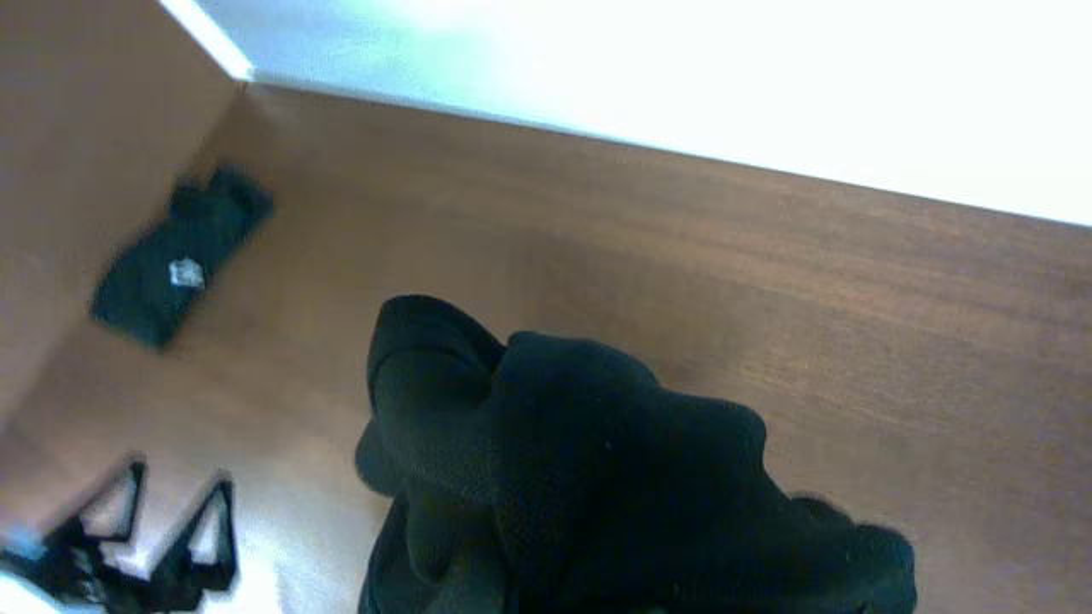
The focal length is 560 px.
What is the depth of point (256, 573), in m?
0.58
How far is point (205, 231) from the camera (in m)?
0.78
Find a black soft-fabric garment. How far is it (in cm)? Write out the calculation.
Position in the image: (142, 299)
Edge pixels: (118, 330), (240, 175)
Size in the image = √((240 - 118)² + (330 - 175)²) = 197 px
Actual size ≈ 27.3 cm
Depth = focal length · actual size / size in the image = 560 · 27.3 / 197 = 77.6 cm
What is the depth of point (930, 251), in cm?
54.5
